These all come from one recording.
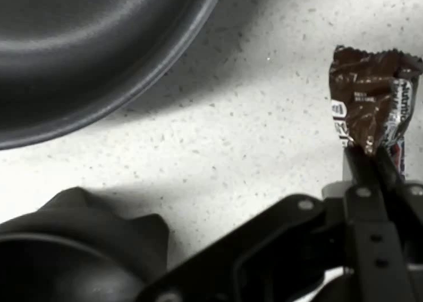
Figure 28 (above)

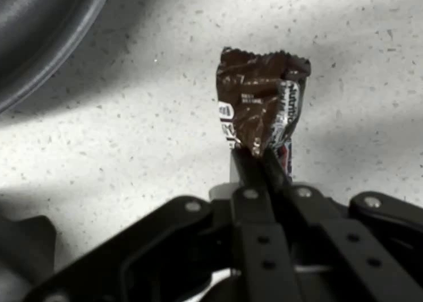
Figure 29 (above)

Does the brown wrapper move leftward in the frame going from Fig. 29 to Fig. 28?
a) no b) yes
a)
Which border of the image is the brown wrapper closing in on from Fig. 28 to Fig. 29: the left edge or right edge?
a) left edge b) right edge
a)
